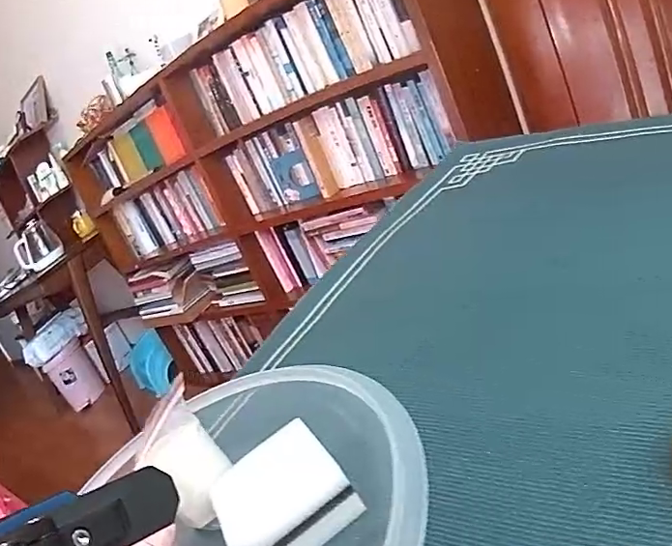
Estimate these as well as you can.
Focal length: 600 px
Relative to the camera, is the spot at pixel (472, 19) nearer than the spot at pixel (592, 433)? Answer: no
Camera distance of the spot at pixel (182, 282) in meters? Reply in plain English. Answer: The distance between the lens and the spot at pixel (182, 282) is 1.98 metres.
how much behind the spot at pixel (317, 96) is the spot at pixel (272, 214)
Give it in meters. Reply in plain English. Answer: From the camera, the spot at pixel (272, 214) is more distant than the spot at pixel (317, 96) by 0.31 metres.
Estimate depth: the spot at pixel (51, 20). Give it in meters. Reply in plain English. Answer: The estimated depth of the spot at pixel (51, 20) from the camera is 2.11 metres.
